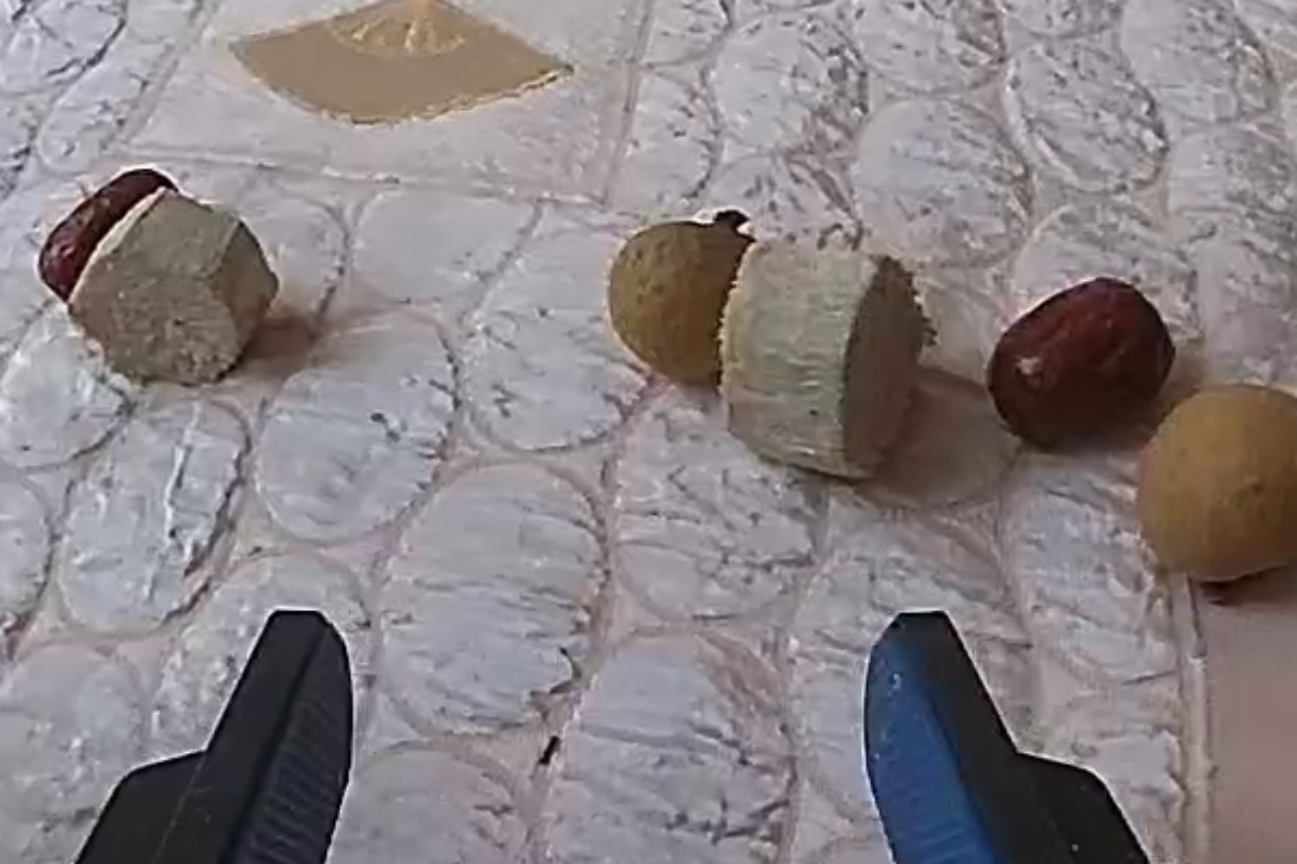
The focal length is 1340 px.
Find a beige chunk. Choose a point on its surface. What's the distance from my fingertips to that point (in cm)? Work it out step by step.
Where the fingertips would meet: at (595, 681), depth ≈ 12.9 cm
Beige chunk: at (172, 293), depth ≈ 20.3 cm
Ahead = object depth - fingertip depth = 20.3 - 12.9 = 7.4 cm
Right of the fingertips ≈ -6.6 cm
Down from the fingertips ≈ -4.0 cm
Straight-line distance = sqrt(ahead^2 + right^2 + down^2) = sqrt(7.4^2 + (-6.6)^2 + (-4.0)^2) = 10.7 cm
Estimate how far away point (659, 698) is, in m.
0.167
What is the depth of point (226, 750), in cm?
9.5
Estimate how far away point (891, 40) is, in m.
0.255
